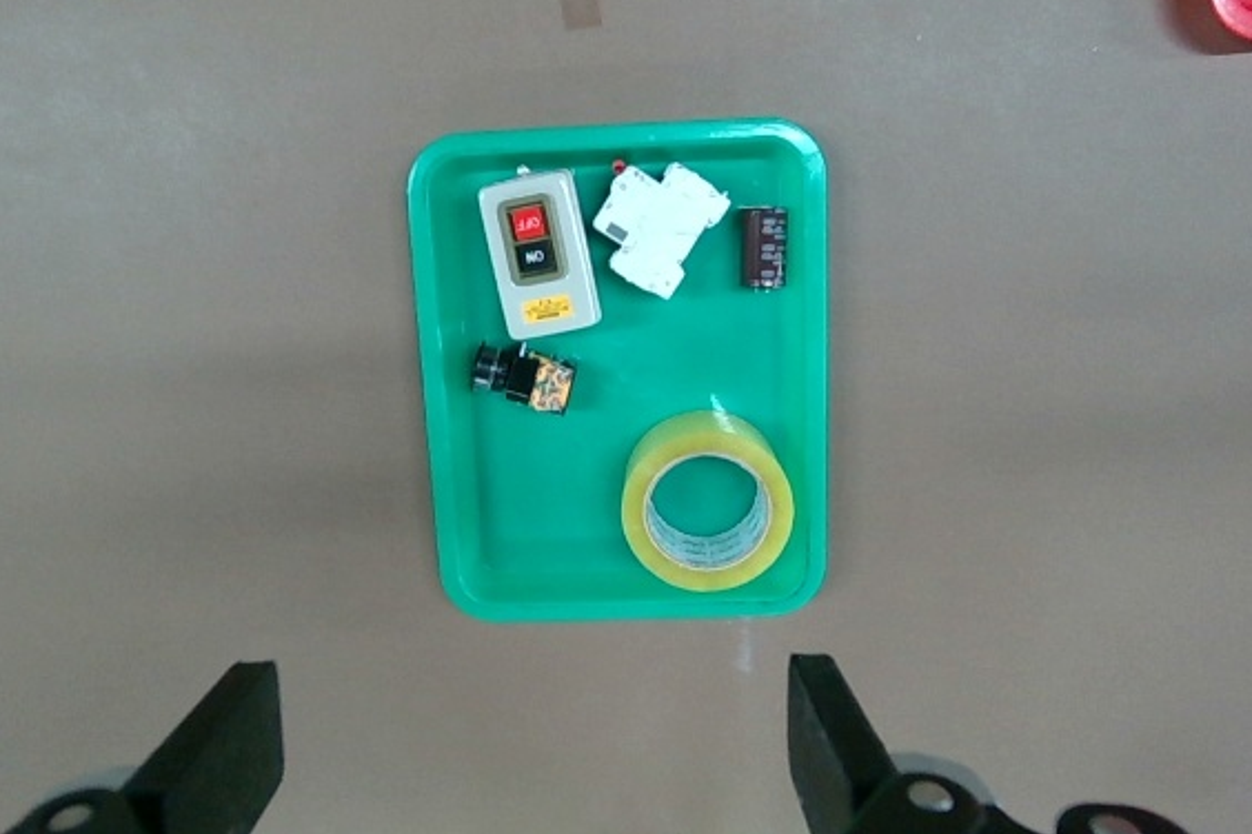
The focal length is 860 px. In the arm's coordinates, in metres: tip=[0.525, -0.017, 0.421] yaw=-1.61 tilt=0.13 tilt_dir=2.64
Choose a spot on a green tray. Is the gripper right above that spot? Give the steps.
Green tray: at (529, 482)
Spot straight below the gripper: (615, 310)
Offset right in the picture: about -0.062 m
Offset up in the picture: about -0.123 m
Picture right, in the arm's axes = (cos(yaw), sin(yaw)) = (cos(-1.61), sin(-1.61)) = (-0.039, -0.999)
Picture up, in the arm's axes = (-sin(yaw), cos(yaw)) = (0.999, -0.039)
Move = offset right * picture right + offset up * picture up = -0.062 * (-0.039, -0.999) + (-0.123) * (0.999, -0.039) = (-0.120, 0.067) m
Target = tip + move = (0.525, -0.017) + (-0.120, 0.067) = (0.405, 0.050) m
Distance to move = sqrt((-0.120)^2 + 0.067^2) = 0.137 m
Lined up (within 0.02 m)? 0.137 >= 0.02, so no
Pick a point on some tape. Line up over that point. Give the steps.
Tape: at (698, 562)
Spot straight below the gripper: (615, 310)
Offset right in the picture: about 0.053 m
Offset up in the picture: about -0.163 m
Picture right, in the arm's axes = (cos(yaw), sin(yaw)) = (cos(-1.61), sin(-1.61)) = (-0.039, -0.999)
Picture up, in the arm's axes = (-sin(yaw), cos(yaw)) = (0.999, -0.039)
Move = offset right * picture right + offset up * picture up = 0.053 * (-0.039, -0.999) + (-0.163) * (0.999, -0.039) = (-0.165, -0.047) m
Target = tip + move = (0.525, -0.017) + (-0.165, -0.047) = (0.360, -0.064) m
Distance to move = sqrt((-0.165)^2 + (-0.047)^2) = 0.172 m
Lined up before moving (within 0.02 m)? 0.172 >= 0.02, so no
